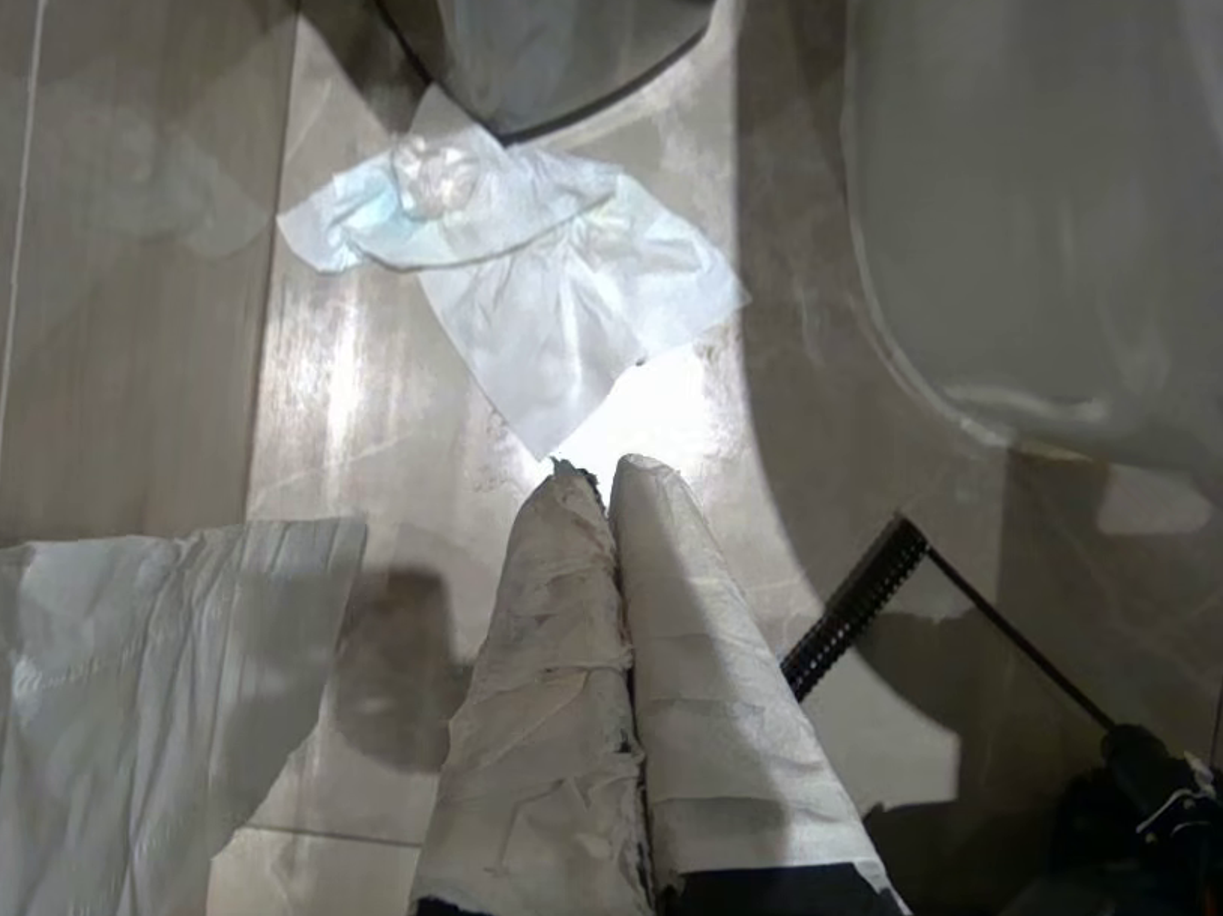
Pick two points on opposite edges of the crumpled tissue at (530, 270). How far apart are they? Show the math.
Real span ≈ 19.9 cm
Edge pixels: (387, 150), (640, 363)
Apparent span = sqrt((640 - 387)^2 + (363 - 150)^2) = 331 px
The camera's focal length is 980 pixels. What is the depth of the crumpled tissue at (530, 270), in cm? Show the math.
Depth = focal length * real span / apparent span = 980 * 19.9 / 331 = 58.9 cm
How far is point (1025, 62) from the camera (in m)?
0.418
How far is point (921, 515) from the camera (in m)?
0.613
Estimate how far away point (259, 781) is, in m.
0.326
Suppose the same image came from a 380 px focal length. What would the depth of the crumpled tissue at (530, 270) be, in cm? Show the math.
Depth = focal length * real span / apparent span = 380 * 19.9 / 331 = 22.8 cm
